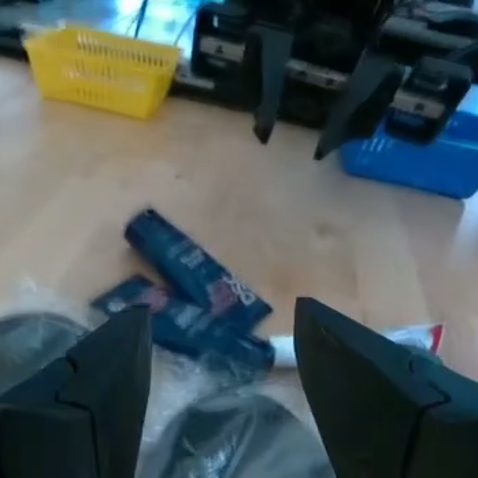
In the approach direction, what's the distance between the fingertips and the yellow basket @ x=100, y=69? The yellow basket @ x=100, y=69: 0.393 m.
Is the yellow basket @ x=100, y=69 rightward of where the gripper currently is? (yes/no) No.
